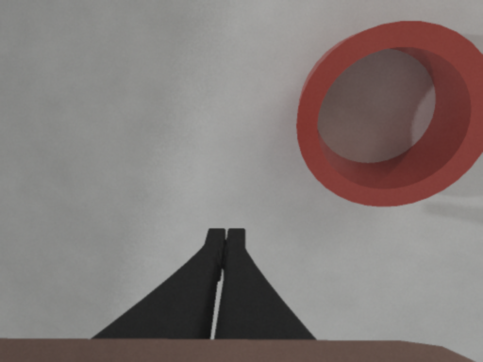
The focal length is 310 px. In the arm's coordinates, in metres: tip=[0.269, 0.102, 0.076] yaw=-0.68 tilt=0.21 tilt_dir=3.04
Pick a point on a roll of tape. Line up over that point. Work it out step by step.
Roll of tape: at (439, 141)
Spot straight below the gripper: (255, 169)
Error right in the picture ≈ 0.114 m
Error up in the picture ≈ 0.033 m
Picture right, in the arm's axes = (cos(yaw), sin(yaw)) = (cos(-0.68), sin(-0.68)) = (0.778, -0.629)
Picture up, in the arm's axes = (-sin(yaw), cos(yaw)) = (0.629, 0.778)
Move = error right × picture right + error up × picture up = 0.114 × (0.778, -0.629) + 0.033 × (0.629, 0.778) = (0.109, -0.046) m
Goal = tip + move = (0.269, 0.102) + (0.109, -0.046) = (0.378, 0.056) m
Distance to move = √(0.109² + (-0.046)²) = 0.118 m
Lined up to begin with (within 0.02 m)? 0.118 ≥ 0.02, so no
